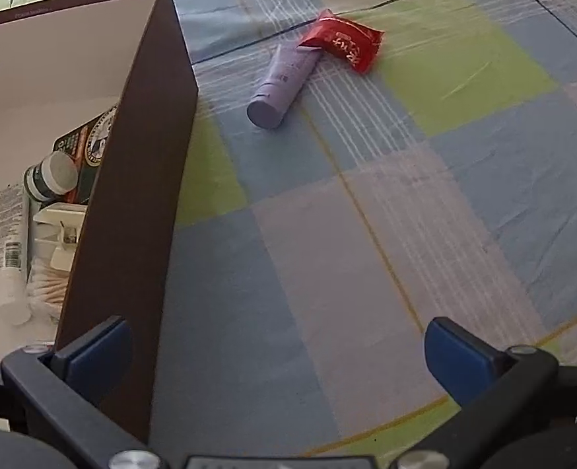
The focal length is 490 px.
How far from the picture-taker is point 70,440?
0.066m

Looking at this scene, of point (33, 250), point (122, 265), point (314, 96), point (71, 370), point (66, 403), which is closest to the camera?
point (66, 403)

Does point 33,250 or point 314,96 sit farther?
point 314,96

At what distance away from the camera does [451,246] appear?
31.8 centimetres

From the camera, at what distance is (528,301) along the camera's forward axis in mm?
292

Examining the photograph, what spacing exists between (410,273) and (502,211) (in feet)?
0.278

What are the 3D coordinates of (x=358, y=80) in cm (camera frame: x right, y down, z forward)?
(6.0, -13.1, 40.3)

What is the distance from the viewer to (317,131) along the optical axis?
378 millimetres

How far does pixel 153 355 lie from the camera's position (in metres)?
0.293

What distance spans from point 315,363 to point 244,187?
0.139 metres

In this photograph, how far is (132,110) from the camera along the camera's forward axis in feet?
0.854

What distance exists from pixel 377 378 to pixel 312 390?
0.128 ft

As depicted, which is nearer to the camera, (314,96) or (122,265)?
(122,265)

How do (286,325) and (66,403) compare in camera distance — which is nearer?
(66,403)

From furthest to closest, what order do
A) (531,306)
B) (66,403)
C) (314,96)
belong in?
1. (314,96)
2. (531,306)
3. (66,403)

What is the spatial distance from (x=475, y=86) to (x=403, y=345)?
0.233m

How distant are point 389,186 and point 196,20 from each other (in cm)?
27.4

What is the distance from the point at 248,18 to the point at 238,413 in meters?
0.367

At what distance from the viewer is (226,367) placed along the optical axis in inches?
11.54

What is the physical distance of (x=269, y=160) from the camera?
36.8 cm

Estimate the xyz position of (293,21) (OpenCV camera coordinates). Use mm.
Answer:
(5, -205, 446)

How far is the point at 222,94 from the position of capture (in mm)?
408

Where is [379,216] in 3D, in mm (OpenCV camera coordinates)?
(63, -12, 335)
